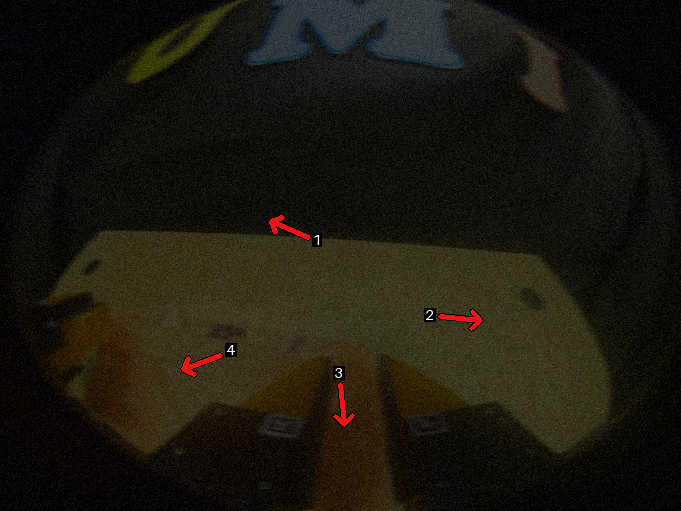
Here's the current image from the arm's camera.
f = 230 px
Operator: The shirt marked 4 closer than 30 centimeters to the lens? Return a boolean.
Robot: True
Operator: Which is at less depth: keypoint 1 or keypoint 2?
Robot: keypoint 2
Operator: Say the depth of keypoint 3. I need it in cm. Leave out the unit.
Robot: 13.3
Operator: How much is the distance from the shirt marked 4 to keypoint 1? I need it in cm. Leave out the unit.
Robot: 27.6
